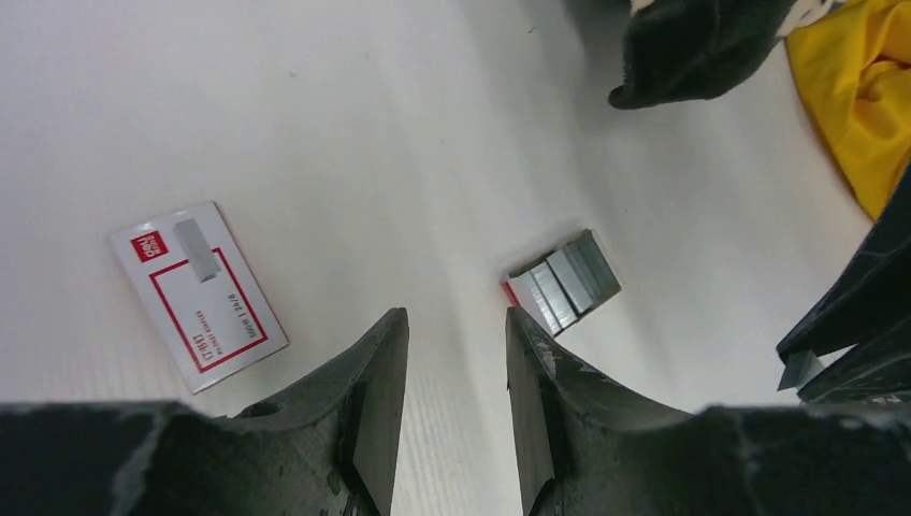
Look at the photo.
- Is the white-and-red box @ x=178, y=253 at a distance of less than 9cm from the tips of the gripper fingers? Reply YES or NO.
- NO
